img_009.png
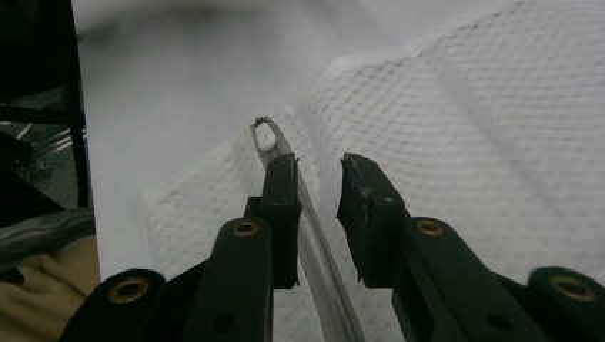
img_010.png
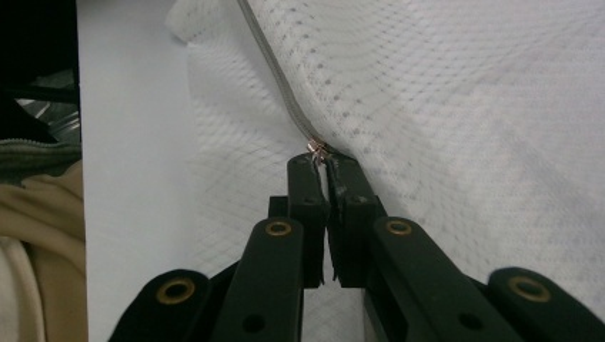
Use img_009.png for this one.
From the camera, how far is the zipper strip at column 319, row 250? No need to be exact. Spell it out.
six inches
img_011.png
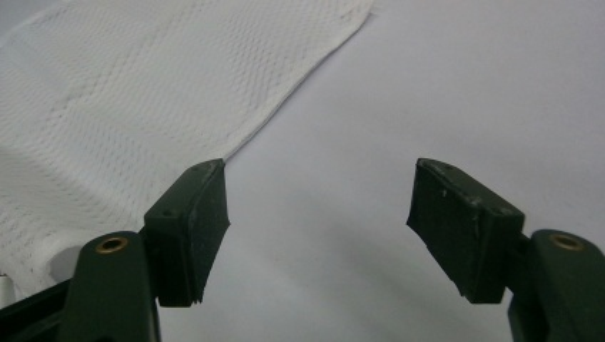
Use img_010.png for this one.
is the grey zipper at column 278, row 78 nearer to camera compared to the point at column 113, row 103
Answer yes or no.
yes
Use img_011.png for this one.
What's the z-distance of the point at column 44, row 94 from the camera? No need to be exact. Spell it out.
nine inches
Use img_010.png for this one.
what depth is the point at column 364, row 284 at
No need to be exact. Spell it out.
three inches
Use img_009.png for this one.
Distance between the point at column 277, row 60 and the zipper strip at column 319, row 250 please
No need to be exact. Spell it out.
six inches
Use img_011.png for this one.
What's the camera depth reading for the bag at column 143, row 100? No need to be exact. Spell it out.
eight inches
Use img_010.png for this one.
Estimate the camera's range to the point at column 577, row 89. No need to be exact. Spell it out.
five inches
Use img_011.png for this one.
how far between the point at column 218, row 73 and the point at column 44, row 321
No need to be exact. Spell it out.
seven inches
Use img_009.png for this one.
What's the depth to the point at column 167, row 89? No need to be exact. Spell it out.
nine inches
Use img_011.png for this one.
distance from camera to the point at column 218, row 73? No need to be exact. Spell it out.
eight inches
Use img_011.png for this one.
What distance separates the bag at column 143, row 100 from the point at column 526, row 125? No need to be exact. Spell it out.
nine inches
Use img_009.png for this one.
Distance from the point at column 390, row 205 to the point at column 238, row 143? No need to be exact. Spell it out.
five inches
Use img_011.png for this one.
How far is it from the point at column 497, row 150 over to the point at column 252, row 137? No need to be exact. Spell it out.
five inches
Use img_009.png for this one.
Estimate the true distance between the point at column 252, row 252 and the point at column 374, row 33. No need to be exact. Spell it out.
eight inches
